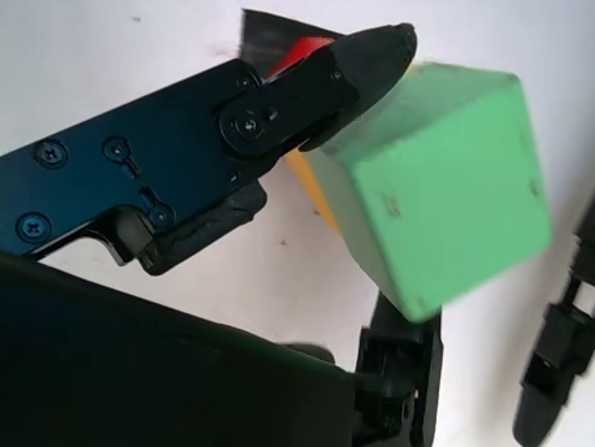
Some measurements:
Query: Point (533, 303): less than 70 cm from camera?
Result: yep
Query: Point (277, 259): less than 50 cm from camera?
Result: yep
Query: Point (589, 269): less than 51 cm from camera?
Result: yep
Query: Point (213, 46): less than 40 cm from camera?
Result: yep
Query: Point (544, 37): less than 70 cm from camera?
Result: yep
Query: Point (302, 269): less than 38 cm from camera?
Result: yep
